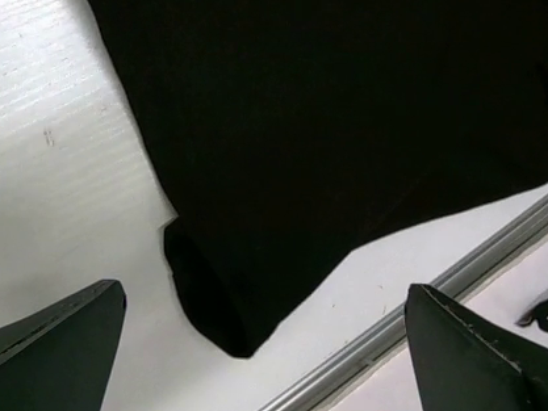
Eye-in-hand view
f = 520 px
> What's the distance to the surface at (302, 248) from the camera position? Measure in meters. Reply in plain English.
The depth of the surface at (302, 248) is 0.280 meters.
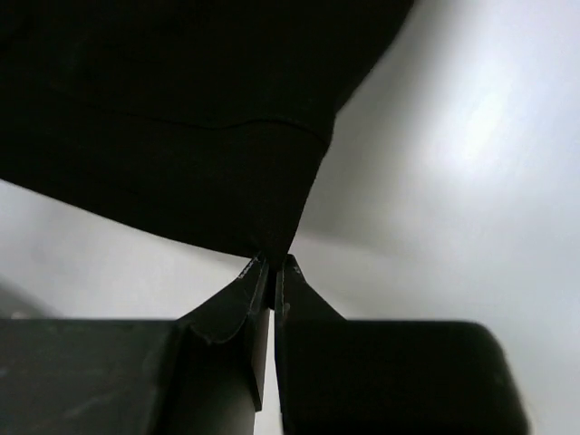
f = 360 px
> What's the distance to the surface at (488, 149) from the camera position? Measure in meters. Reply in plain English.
The depth of the surface at (488, 149) is 0.254 meters.
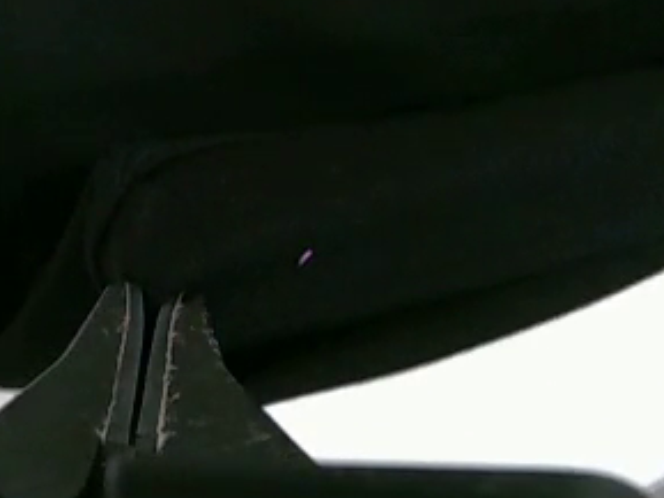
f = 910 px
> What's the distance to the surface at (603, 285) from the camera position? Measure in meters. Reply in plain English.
The depth of the surface at (603, 285) is 0.356 meters.
